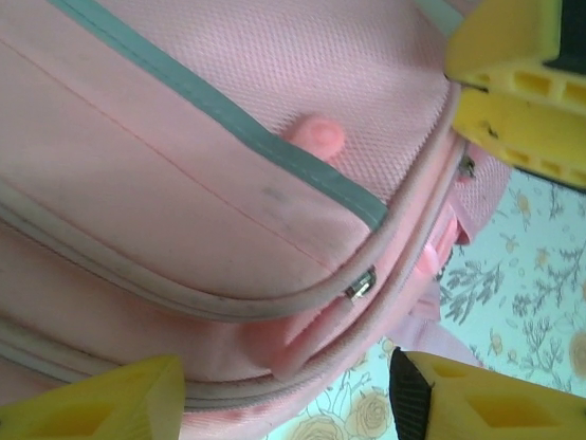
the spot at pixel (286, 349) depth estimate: 11.9 cm
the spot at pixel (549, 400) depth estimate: 6.8 cm
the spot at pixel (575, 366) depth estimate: 34.1 cm
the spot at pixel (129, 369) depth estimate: 8.1 cm
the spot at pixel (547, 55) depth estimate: 9.9 cm
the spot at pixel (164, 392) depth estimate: 7.9 cm
